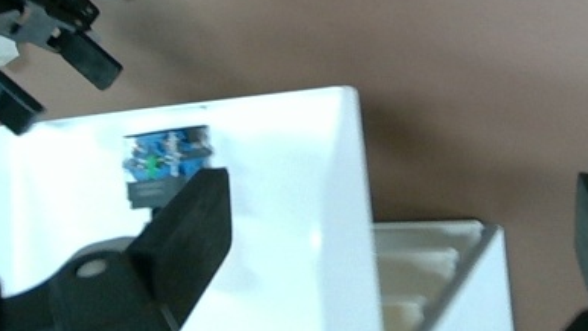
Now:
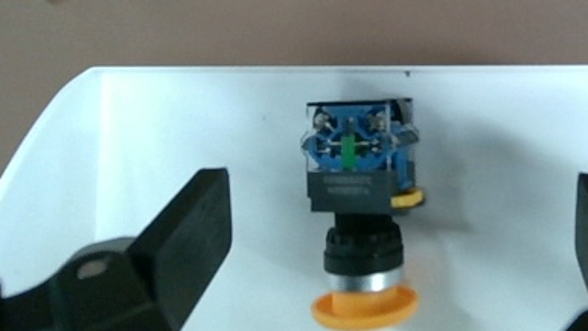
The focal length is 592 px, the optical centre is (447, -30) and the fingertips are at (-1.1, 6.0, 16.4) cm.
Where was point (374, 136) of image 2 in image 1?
[166, 153]
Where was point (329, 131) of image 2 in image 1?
[140, 154]
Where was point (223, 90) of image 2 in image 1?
[85, 135]
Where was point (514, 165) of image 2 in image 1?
[273, 165]
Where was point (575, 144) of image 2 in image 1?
[313, 144]
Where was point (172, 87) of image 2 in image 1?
[53, 137]
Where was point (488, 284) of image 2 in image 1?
[263, 249]
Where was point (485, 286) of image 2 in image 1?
[261, 250]
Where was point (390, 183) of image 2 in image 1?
[178, 185]
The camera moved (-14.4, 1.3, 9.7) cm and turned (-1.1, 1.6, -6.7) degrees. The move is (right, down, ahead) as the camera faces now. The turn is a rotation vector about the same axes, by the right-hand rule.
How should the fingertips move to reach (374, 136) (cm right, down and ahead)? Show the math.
Same point in image 1: (166, 153)
Lens distortion: small
Without the rotation = (166, 153) rotated by (1.1, -1.6, 6.7) degrees = (128, 108)
Shift in x = 128 − 374 = -246 px
Pixels from centre = 128 − 447 = -319 px
Depth = (focal length × move right − pixels from centre × move ahead) ÷ shift = (592 × (-14.4) − (-319) × 9.7) ÷ (-246) = (-8524.8 − (-3094.3)) ÷ (-246) = -5430.5 ÷ (-246) = 22.1 cm
Right of the camera = (x − centre x) × depth ÷ focal length = (374 − 447) × 22.1 ÷ 592 = -2.7 cm
Down from the camera = (y − centre y) × depth ÷ focal length = (136 − (-30)) × 22.1 ÷ 592 = 6.2 cm
Offset = (right, down, depth) − fingertips = (-2.7, 6.2, 22.1) − (-1.1, 6.0, 16.4) = (-1.6, 0.2, 5.7) cm
Between the fingers? no
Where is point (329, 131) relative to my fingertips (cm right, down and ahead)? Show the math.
Same point in image 1: (140, 154)
Lens distortion: small
Without the rotation = (140, 154) rotated by (1.1, -1.6, 6.7) degrees = (101, 106)
Shift in x = 101 − 329 = -228 px
Pixels from centre = 101 − 447 = -346 px
Depth = (focal length × move right − pixels from centre × move ahead) ÷ shift = (592 × (-14.4) − (-346) × 9.7) ÷ (-228) = (-8524.8 − (-3356.2)) ÷ (-228) = -5168.6 ÷ (-228) = 22.7 cm
Right of the camera = (x − centre x) × depth ÷ focal length = (329 − 447) × 22.7 ÷ 592 = -4.5 cm
Down from the camera = (y − centre y) × depth ÷ focal length = (131 − (-30)) × 22.7 ÷ 592 = 6.2 cm
Offset = (right, down, depth) − fingertips = (-4.5, 6.2, 22.7) − (-1.1, 6.0, 16.4) = (-3.4, 0.2, 6.3) cm
Between the fingers? no
